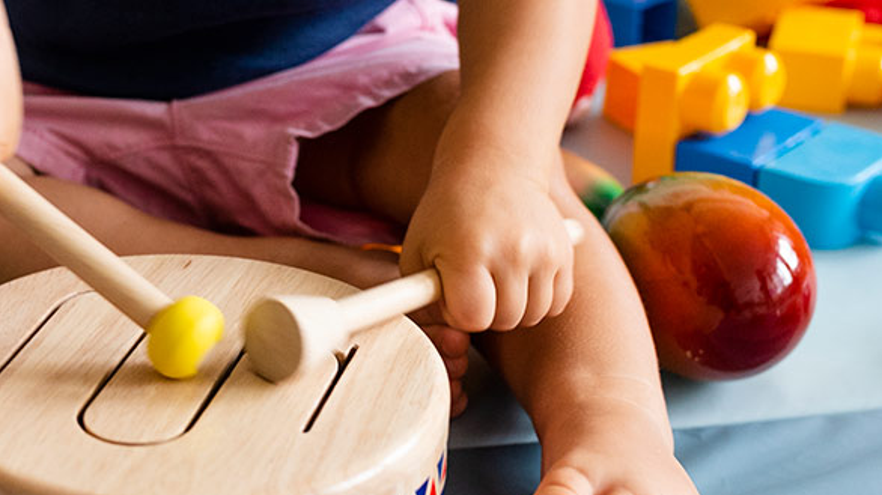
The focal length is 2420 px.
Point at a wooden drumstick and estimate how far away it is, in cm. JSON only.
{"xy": [62, 235], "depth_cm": 65.4}
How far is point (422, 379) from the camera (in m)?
0.653
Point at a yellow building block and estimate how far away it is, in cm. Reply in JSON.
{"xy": [699, 94], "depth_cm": 92.7}
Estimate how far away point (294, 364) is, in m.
0.641
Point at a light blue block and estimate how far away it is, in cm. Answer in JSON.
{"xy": [843, 188], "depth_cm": 89.2}
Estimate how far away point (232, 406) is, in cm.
63.8
